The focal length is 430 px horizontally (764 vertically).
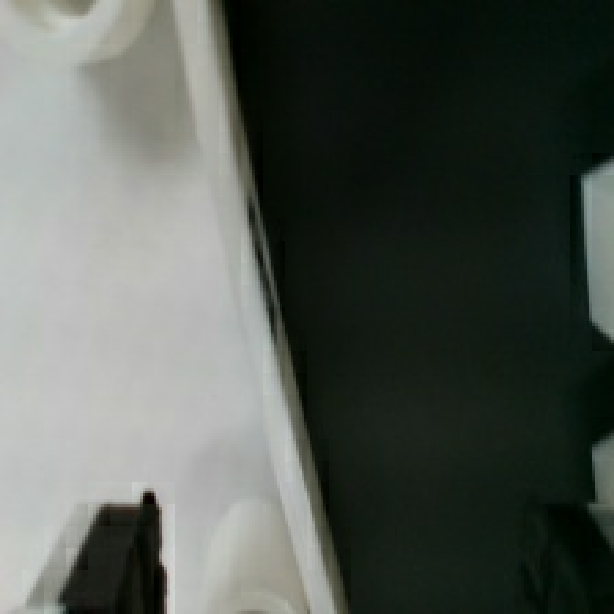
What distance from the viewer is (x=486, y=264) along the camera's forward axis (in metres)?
0.13

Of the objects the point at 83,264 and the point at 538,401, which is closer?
the point at 83,264

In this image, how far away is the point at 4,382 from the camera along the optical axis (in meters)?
0.12

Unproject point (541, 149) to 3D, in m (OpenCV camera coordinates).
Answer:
(0.068, -0.025, 0.128)

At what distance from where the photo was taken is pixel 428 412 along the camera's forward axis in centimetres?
14.1

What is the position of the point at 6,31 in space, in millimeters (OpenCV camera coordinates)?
(-71, -35, 100)

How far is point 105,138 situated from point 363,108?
2.71 inches

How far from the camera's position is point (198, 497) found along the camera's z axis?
13.6 centimetres

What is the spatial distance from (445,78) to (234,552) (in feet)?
0.33

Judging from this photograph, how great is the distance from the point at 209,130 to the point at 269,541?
0.240 feet

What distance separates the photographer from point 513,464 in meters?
0.15

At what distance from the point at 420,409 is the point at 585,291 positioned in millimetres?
56

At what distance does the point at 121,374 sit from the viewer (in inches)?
4.97

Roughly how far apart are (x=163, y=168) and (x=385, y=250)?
64 millimetres

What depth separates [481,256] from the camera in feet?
0.43

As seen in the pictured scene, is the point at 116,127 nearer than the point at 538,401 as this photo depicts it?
Yes

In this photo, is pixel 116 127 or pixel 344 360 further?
pixel 344 360

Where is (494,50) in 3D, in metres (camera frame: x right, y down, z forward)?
(0.051, -0.039, 0.121)

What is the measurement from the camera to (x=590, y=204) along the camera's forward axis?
133 mm

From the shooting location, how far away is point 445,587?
155mm

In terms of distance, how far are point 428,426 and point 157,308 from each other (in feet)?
0.29
